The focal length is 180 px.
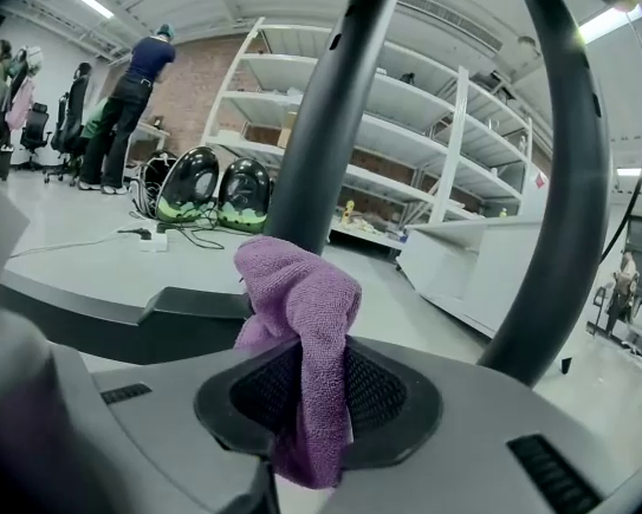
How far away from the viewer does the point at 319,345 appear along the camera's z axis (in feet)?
0.297

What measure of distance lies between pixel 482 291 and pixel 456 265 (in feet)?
0.836

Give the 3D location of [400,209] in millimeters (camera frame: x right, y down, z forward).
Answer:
(890, -527, 1868)

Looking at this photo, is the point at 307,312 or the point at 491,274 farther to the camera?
the point at 491,274

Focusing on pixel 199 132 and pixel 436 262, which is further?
pixel 199 132

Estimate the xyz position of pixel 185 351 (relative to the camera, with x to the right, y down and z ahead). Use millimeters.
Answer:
(-107, 76, 113)

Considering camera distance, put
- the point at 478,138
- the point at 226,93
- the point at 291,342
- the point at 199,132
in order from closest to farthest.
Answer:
the point at 291,342
the point at 226,93
the point at 478,138
the point at 199,132

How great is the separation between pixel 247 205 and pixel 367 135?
1214 millimetres

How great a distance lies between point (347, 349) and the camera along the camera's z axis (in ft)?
0.298

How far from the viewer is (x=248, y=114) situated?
1420 millimetres

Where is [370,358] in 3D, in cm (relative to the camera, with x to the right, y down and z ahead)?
(2.3, 4.9, 7.8)

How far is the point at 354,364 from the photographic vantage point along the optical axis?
85mm

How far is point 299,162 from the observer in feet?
0.367

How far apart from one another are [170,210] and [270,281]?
92.2cm

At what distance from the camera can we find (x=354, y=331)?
1.308 ft

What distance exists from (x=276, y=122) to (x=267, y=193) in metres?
1.202

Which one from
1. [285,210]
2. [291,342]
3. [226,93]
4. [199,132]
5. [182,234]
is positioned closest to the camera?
[291,342]

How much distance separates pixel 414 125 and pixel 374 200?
971 mm

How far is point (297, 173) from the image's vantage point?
0.114 metres

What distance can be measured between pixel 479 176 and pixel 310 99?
6.384 ft

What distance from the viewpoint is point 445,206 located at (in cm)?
120.1

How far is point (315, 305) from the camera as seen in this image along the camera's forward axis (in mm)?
100

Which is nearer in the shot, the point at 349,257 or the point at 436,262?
the point at 436,262
